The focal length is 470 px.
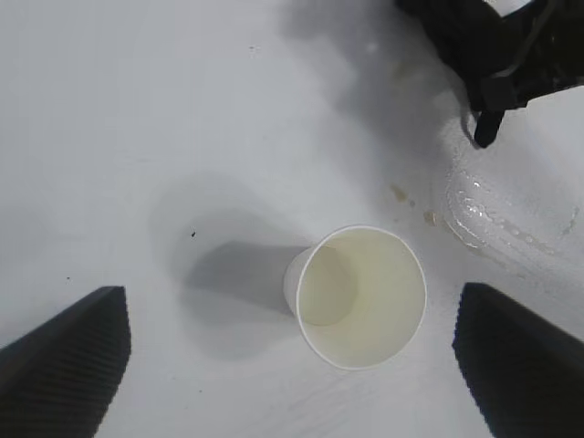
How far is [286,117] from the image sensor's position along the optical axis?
0.316 metres

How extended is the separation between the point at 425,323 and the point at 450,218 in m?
0.076

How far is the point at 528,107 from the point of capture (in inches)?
14.22

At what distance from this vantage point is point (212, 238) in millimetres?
297

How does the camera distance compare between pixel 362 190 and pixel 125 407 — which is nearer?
pixel 125 407

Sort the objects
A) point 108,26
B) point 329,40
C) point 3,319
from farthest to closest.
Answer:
point 329,40 > point 108,26 > point 3,319

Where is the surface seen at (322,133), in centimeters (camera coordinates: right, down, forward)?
(1.7, -5.0, 32.1)

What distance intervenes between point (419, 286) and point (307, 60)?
0.172m

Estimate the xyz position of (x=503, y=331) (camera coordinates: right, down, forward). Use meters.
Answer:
(0.044, 0.027, 0.101)

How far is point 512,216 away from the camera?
348 mm

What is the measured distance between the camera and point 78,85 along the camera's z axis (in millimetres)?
287

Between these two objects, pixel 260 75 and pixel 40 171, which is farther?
pixel 260 75

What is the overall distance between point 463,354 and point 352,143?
22.1cm

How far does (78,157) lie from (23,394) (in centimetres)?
23.0

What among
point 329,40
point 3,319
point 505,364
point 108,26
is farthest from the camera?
point 329,40

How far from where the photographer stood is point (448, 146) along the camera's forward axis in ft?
1.123

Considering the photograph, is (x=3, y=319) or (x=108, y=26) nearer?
(x=3, y=319)

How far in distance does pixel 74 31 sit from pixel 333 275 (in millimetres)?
222

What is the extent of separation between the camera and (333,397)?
304 mm

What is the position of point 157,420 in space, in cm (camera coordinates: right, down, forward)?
(-8.2, 12.5, 27.8)

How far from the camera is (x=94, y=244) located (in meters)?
0.280

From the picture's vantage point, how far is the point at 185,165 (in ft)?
0.976

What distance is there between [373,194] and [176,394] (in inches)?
7.02
